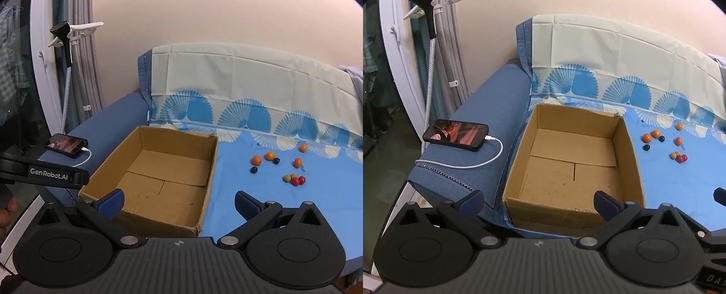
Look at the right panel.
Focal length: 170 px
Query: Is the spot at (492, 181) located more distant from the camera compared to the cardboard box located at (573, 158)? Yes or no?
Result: No.
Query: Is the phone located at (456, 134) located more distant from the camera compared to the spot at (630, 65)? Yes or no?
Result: No.
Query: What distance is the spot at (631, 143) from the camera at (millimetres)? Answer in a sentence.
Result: In this image, the depth of the spot at (631, 143) is roughly 395 millimetres.
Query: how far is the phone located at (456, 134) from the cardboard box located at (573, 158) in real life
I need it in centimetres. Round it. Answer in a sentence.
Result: In the real scene, the cardboard box located at (573, 158) and the phone located at (456, 134) are separated by 33 centimetres, point to point.
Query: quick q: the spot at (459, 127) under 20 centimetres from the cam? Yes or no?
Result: No.
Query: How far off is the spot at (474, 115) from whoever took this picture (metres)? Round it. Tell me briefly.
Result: The spot at (474, 115) sits 0.42 metres from the camera.
